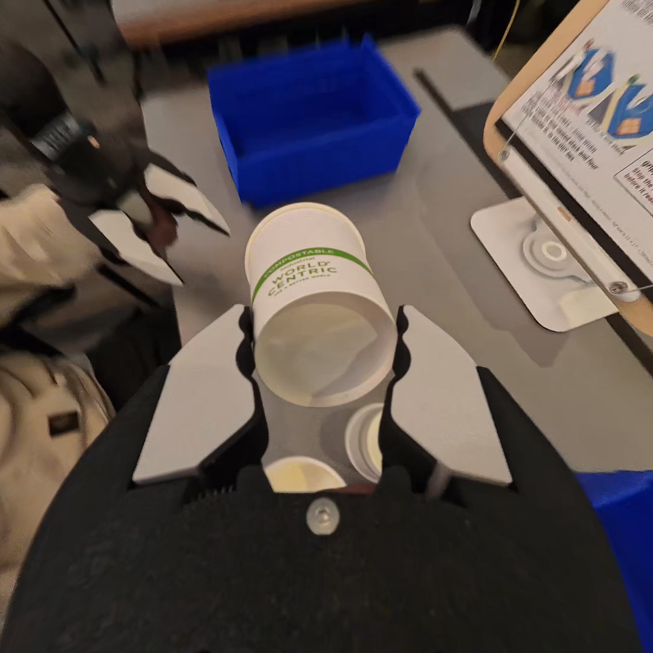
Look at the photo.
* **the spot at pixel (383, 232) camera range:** 18 inches
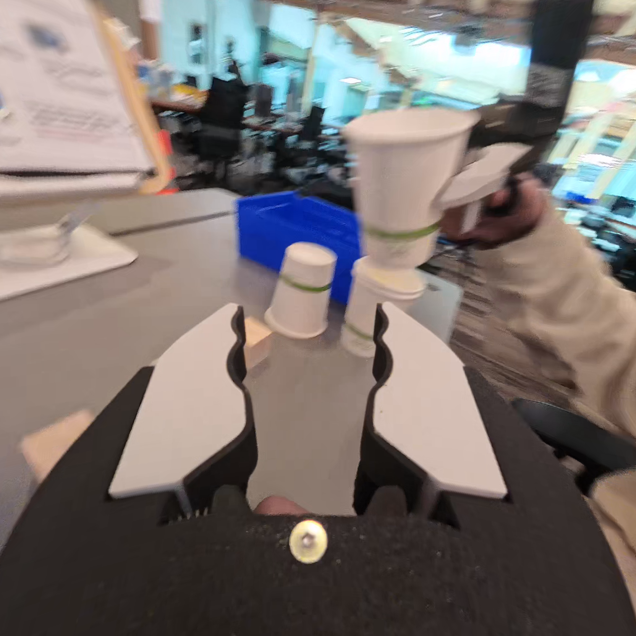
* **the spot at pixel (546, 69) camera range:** 10 inches
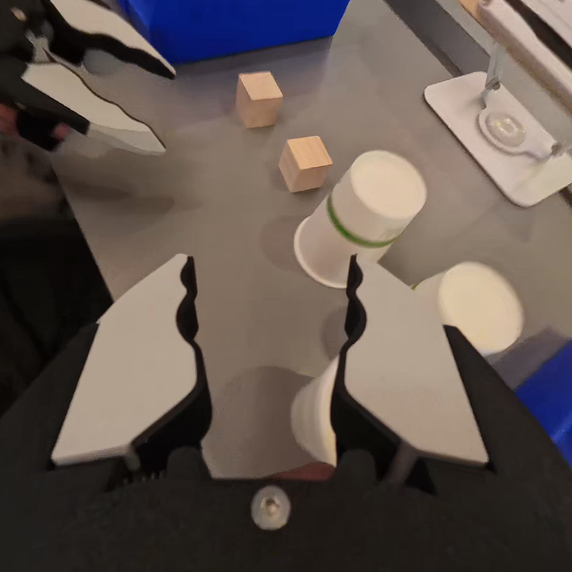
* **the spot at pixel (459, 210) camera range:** 16 inches
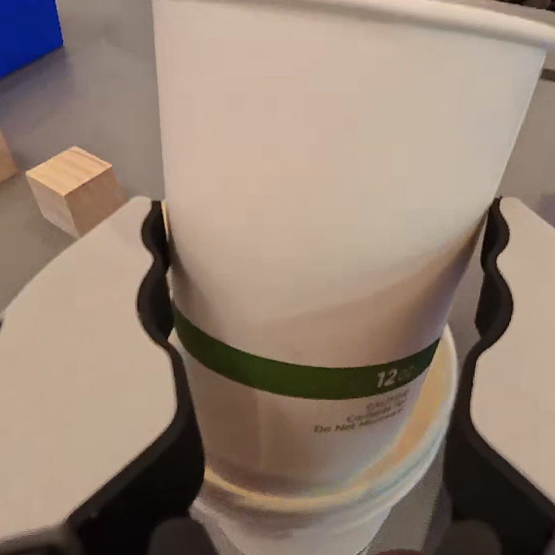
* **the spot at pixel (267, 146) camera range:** 4 inches
